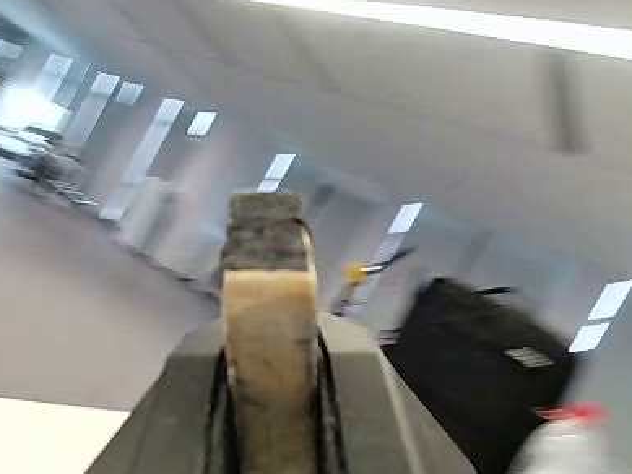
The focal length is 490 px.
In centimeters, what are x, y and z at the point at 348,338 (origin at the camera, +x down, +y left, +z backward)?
(1.6, -0.5, -7.6)

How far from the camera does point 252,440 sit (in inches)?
2.86

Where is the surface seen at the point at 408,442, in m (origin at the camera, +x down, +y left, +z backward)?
(0.025, -0.011, -0.057)

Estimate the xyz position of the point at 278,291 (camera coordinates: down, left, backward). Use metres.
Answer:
(0.007, 0.005, -0.067)

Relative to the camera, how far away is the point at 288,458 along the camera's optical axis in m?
0.074

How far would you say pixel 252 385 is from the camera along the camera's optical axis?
0.070m

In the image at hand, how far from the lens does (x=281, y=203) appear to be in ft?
0.277

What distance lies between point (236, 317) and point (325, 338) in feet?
0.054

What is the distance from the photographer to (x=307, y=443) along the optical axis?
0.242 feet

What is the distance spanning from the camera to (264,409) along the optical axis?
0.071 meters

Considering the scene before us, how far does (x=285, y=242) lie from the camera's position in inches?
2.79

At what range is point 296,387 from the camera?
7.0cm

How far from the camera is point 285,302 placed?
0.067m
